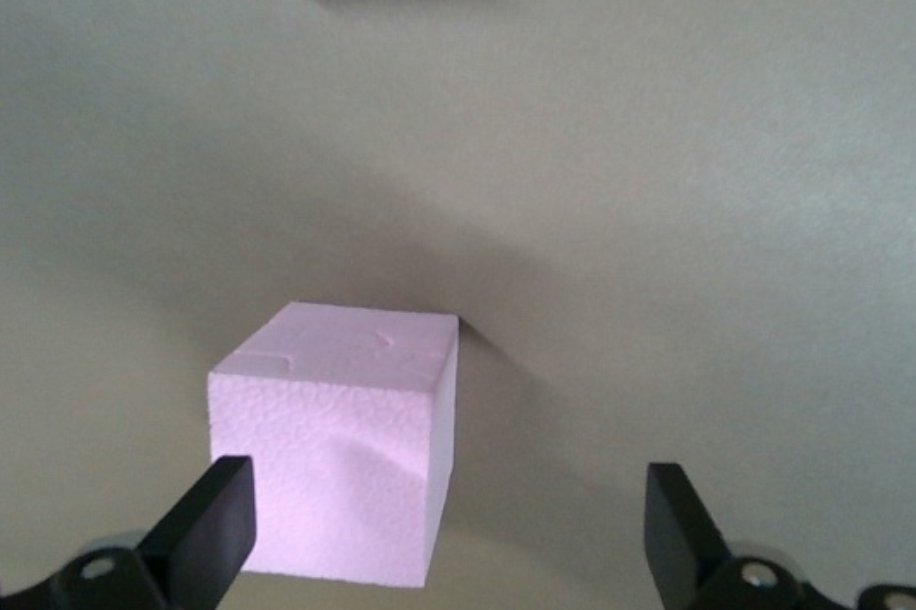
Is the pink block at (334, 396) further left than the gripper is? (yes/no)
yes
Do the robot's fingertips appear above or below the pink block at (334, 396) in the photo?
below
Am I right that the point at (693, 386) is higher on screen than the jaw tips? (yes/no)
yes
